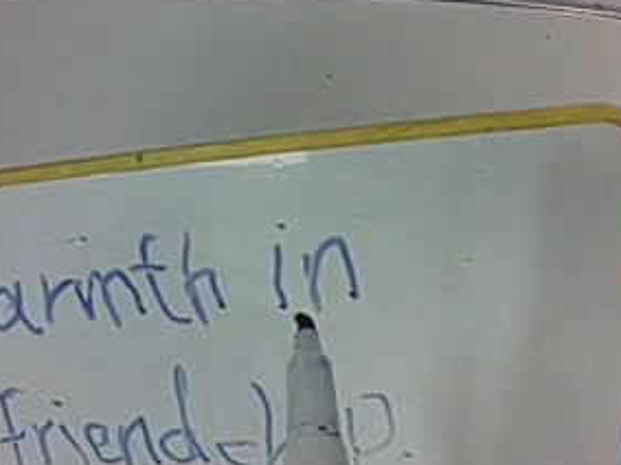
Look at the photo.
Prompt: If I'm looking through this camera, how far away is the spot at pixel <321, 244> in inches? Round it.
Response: 10 inches

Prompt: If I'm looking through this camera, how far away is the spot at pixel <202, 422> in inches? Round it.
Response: 11 inches

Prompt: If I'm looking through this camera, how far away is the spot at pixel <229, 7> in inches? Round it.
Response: 25 inches

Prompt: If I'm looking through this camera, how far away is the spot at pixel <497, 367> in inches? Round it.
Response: 11 inches

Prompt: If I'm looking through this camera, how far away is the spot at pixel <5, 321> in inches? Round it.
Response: 11 inches

